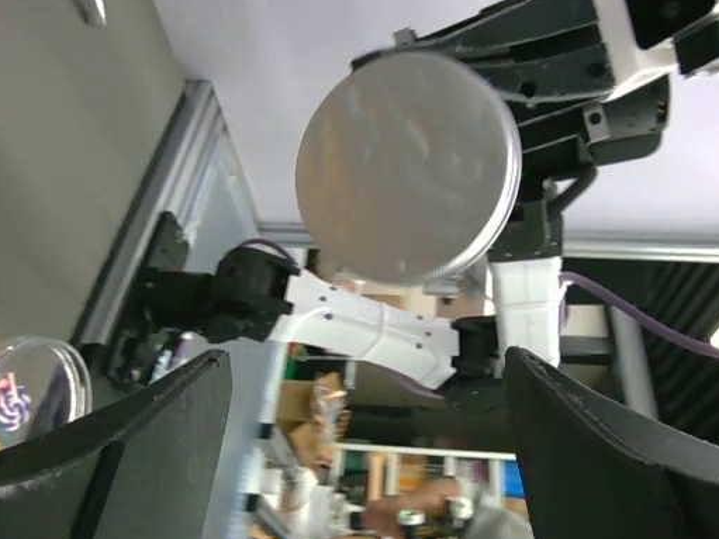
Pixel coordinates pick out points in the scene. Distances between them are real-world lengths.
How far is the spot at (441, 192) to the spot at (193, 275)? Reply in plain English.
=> Taking depth into account, the spot at (441, 192) and the spot at (193, 275) are 42.4 cm apart.
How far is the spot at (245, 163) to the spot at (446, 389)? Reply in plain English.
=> Taking depth into account, the spot at (245, 163) and the spot at (446, 389) are 47.1 cm apart.
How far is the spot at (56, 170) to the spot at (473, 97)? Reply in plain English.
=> Taking depth into account, the spot at (56, 170) and the spot at (473, 97) are 37.4 cm apart.
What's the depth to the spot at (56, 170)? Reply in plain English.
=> The camera depth at the spot at (56, 170) is 43.5 cm.
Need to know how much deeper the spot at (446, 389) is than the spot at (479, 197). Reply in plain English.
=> Behind the spot at (479, 197), at a greater camera distance, sits the spot at (446, 389), by 38.7 cm.
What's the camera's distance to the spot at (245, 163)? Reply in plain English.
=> Seen from the camera, the spot at (245, 163) lies at a depth of 83.8 cm.
